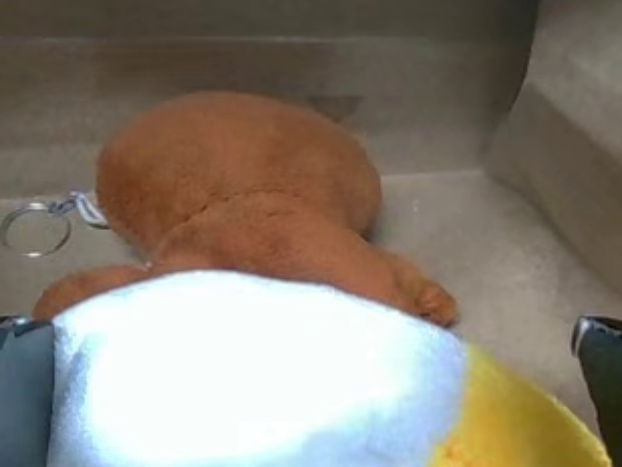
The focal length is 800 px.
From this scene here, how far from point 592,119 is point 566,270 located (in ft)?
0.114

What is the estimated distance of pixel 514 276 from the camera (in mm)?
189

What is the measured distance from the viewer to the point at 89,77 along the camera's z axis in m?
0.187

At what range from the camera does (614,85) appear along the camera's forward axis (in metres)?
0.179

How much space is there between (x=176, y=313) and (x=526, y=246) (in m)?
0.117

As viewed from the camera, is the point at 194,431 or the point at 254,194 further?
the point at 254,194

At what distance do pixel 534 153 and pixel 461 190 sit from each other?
0.065ft

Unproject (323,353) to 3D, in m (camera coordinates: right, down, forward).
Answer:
(0.001, 0.014, 0.095)

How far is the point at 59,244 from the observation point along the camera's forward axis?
0.182m

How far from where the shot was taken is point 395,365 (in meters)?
0.095

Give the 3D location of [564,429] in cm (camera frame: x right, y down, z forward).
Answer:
(3.1, 2.4, 10.1)

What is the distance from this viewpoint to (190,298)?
10.4 cm

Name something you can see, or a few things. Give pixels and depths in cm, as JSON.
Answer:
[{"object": "brown fuzzy plush toy", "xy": [226, 180], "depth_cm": 16.3}]

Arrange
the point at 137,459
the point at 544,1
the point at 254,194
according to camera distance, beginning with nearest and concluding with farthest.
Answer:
the point at 137,459 < the point at 254,194 < the point at 544,1

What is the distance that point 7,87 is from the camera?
0.180 m

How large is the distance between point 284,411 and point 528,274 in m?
0.114

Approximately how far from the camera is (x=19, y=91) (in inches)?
7.15

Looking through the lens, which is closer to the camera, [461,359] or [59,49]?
[461,359]
